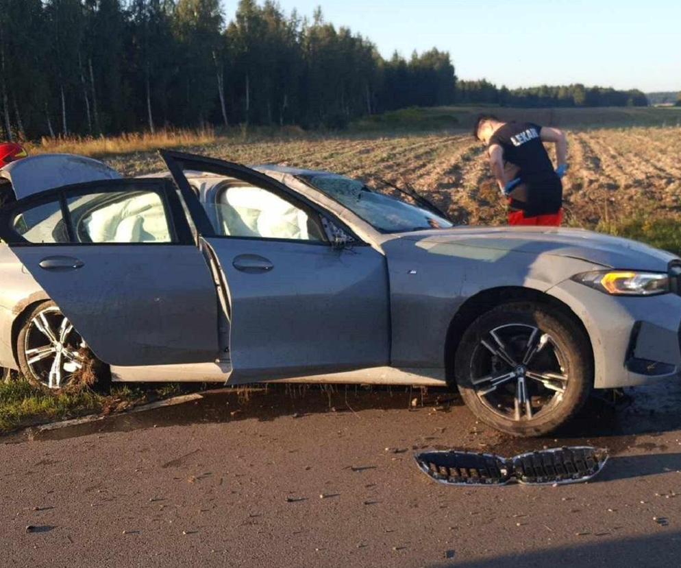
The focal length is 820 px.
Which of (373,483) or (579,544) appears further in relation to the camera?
(373,483)

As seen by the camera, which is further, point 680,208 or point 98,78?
point 98,78

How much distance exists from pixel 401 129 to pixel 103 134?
2990 cm

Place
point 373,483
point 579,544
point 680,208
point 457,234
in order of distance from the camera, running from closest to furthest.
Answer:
point 579,544
point 373,483
point 457,234
point 680,208

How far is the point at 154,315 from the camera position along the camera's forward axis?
15.3 feet

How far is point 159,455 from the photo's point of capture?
4.48 meters

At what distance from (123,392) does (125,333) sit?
93 centimetres

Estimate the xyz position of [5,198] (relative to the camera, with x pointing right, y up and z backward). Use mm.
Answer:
(-2499, 637, -6109)

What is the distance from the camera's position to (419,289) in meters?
4.52

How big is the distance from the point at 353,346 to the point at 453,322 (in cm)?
57

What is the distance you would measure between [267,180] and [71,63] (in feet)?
158

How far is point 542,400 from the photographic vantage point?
4.51 meters

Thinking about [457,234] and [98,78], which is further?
[98,78]

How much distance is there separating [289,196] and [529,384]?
1.75 meters

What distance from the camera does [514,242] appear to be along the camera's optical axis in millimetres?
4605

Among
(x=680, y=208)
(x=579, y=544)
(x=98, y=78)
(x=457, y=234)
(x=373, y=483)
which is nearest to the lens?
(x=579, y=544)

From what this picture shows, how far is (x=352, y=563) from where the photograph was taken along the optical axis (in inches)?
128

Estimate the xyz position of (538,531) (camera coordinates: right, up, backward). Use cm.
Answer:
(83, -104, -344)

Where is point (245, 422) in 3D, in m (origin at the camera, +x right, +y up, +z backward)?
(-0.57, -0.83, -4.93)

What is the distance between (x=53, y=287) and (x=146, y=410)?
103 centimetres

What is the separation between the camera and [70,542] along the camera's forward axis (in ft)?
11.6

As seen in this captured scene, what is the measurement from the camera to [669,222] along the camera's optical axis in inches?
430

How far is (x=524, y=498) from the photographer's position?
12.3ft
